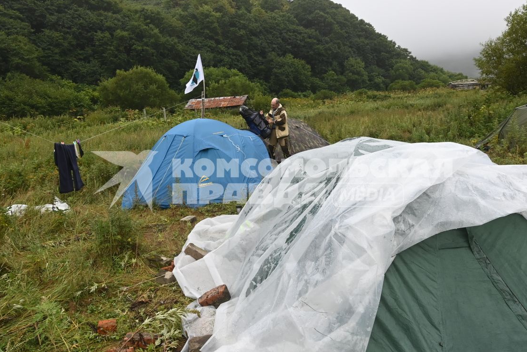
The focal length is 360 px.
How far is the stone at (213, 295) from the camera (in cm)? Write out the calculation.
Edges: (199, 305), (228, 290)
Physical span ≈ 26.5 cm
Span in the image = √((228 - 199)² + (305 - 290)²) = 33 px
Distance from the camera = focal length · physical span / span in the image = 360 · 26.5 / 33 = 289.1 cm
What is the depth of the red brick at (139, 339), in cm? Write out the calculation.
Edges: (123, 339), (155, 339)
Physical span ≈ 23.0 cm
Span in the image = 155 - 123 = 32 px
Distance from the camera = focal length · physical span / span in the image = 360 · 23.0 / 32 = 258.8 cm
